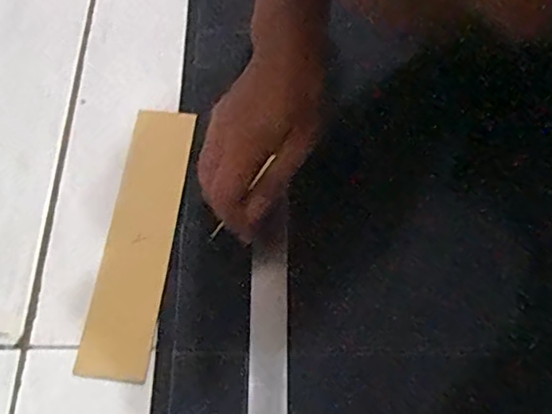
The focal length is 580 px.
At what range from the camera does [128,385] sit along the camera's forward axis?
1.302ft

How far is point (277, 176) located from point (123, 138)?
6.55 inches

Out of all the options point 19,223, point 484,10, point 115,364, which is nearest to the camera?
point 484,10

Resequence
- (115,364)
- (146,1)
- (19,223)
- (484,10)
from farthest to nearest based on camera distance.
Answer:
(146,1) → (19,223) → (115,364) → (484,10)

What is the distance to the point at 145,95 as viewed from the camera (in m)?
0.509

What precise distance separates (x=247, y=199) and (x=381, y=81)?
118 mm

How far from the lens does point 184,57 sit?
530mm

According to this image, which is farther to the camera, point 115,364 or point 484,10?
point 115,364

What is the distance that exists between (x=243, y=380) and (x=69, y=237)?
0.176m

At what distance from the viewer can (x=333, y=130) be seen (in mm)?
388

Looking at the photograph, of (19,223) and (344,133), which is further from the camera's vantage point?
(19,223)

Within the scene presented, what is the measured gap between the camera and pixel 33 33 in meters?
0.542

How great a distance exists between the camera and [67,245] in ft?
1.471

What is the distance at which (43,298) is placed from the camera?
16.82 inches

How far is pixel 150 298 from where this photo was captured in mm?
424

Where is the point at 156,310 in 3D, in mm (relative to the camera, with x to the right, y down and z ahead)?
(-87, 76, 420)

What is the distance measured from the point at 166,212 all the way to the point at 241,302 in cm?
9.5

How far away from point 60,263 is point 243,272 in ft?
0.461

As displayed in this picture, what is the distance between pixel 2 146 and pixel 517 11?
1.323 feet

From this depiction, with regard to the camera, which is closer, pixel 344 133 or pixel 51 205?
pixel 344 133

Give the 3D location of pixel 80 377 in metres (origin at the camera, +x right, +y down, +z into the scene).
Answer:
(-0.136, 0.119, 0.400)

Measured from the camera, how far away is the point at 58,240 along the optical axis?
1.474 feet

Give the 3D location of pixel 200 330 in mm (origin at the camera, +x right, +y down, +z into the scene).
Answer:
(-54, 89, 415)
